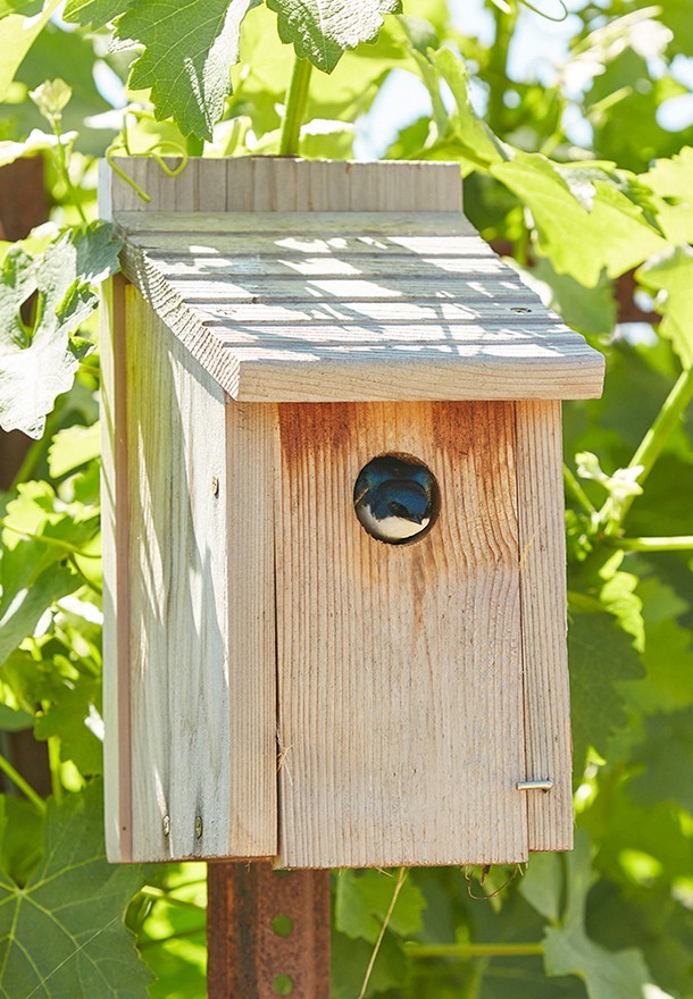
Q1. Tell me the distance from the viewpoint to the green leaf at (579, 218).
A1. 124.1cm

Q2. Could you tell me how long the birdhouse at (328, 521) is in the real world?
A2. 29.9cm

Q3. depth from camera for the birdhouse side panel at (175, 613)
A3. 109.4cm

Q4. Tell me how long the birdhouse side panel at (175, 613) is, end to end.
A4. 25.5cm

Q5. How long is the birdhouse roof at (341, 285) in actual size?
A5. 22.8cm

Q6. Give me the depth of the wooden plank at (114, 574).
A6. 116.2cm

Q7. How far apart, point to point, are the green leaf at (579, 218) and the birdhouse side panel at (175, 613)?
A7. 31.2cm

